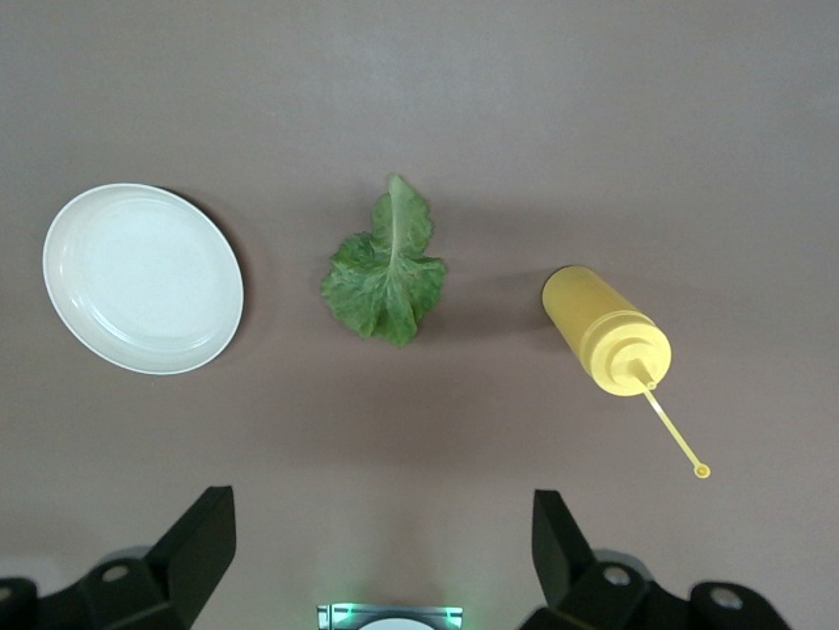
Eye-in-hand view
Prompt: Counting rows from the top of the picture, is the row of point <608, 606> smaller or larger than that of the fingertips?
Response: larger

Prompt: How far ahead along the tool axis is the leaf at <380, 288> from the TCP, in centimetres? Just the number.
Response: 36.3

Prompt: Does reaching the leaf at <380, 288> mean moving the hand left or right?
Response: left

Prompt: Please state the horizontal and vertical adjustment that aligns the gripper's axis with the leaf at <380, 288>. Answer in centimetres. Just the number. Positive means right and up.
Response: [-2.8, 4.8]

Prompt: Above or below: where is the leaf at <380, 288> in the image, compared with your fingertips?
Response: above

